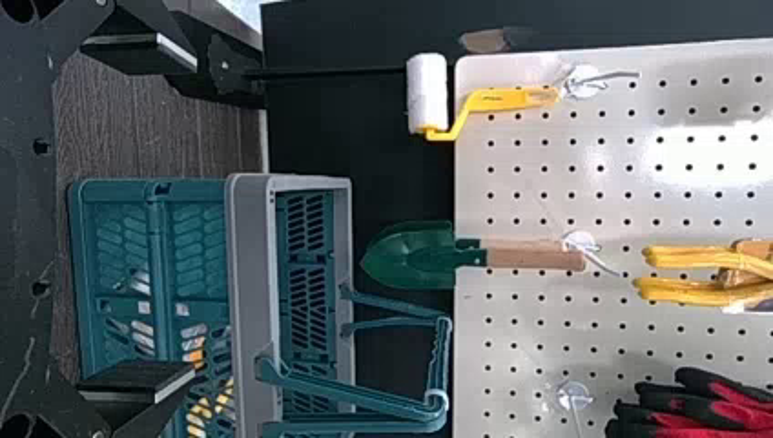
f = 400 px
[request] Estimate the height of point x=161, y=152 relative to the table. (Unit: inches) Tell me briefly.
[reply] Its height is 0.0 in.
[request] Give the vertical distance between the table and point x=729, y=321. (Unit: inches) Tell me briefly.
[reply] Its height is 22.0 in.
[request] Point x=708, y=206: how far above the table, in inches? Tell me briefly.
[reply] Its height is 21.1 in.
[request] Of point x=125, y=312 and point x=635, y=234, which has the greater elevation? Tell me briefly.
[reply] It's point x=635, y=234.
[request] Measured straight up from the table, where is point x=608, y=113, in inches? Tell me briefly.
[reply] Its height is 17.0 in.
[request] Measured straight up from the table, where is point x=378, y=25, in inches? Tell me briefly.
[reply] Its height is 6.4 in.
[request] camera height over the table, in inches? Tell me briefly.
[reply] The camera is at 10.9 in.
